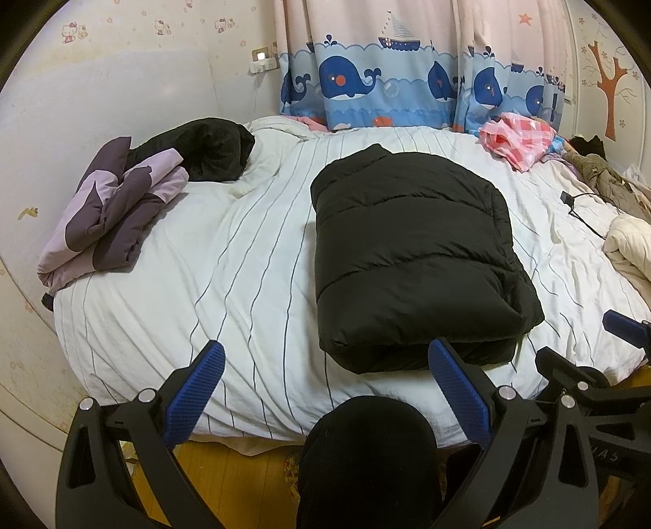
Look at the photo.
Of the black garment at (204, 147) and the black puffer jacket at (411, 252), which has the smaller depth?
The black puffer jacket is in front.
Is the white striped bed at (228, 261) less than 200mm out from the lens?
no
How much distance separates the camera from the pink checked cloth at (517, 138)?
The depth is 71.6cm.
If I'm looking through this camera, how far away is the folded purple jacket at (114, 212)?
Approximately 30.1cm.
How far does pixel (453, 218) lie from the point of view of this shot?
I'd say 24.3cm.
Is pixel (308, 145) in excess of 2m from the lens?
no
